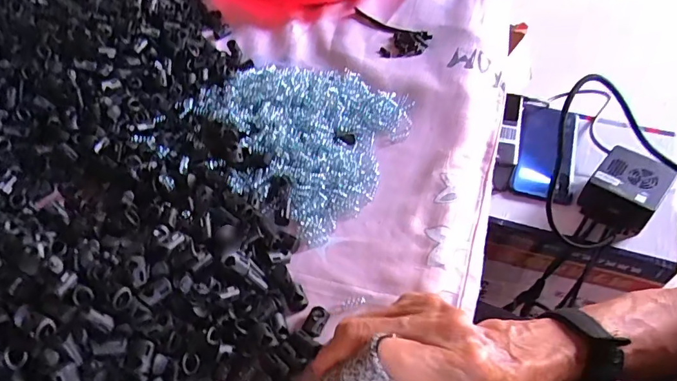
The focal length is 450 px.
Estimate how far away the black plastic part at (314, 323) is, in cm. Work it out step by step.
Endpoints: (323, 308), (307, 335)
Actual size ≈ 2.1 cm
Size in the image = √((323 − 307)² + (335 − 308)²) = 31 px
Depth = focal length × actual size / size in the image = 450 × 2.1 / 31 = 30.5 cm
